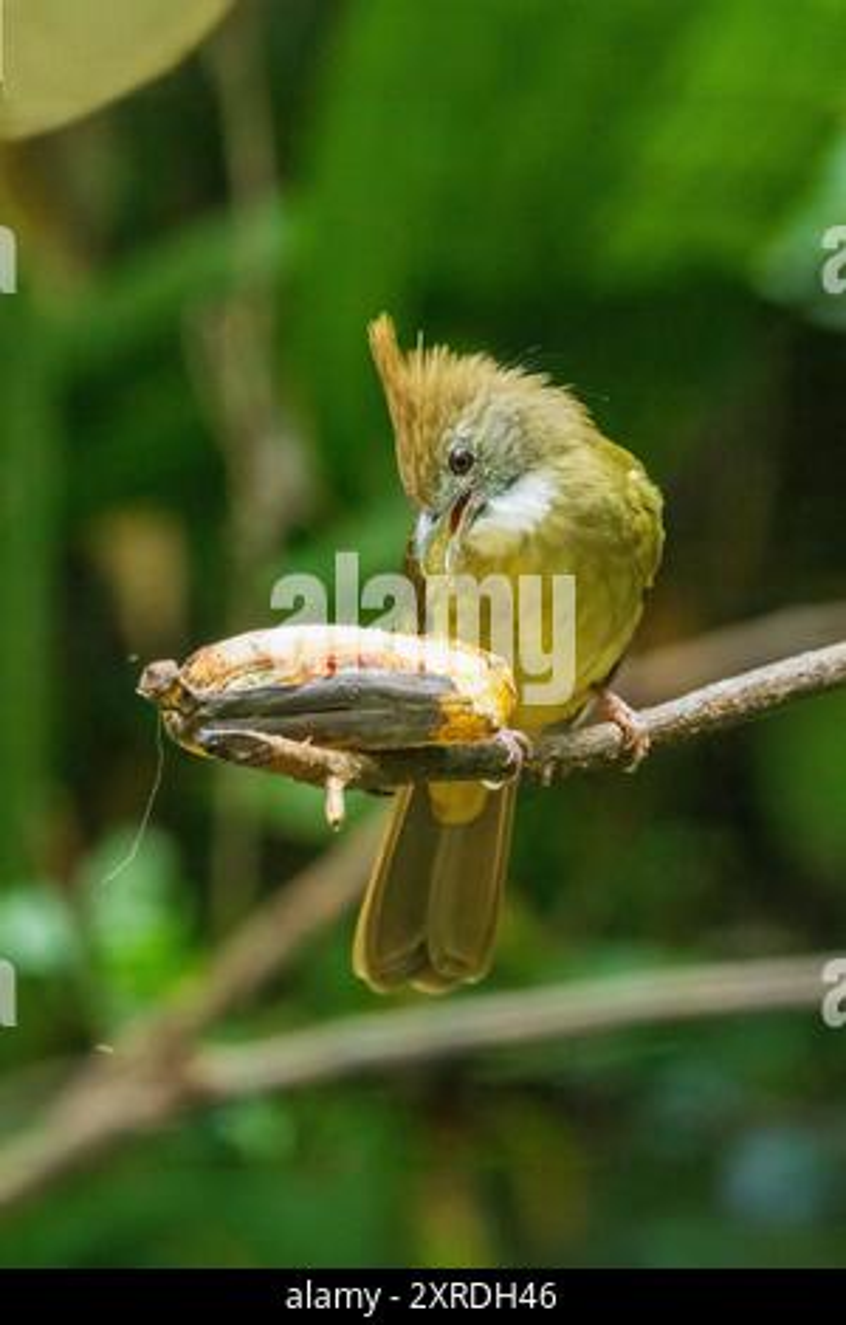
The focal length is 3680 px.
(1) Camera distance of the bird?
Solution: ~929 millimetres.
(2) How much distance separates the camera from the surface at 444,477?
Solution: ~916 millimetres.
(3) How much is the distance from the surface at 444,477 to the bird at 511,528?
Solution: ~25 millimetres.
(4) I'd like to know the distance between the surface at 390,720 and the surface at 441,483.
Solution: ~122 millimetres.
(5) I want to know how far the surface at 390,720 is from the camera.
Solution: ~811 millimetres.
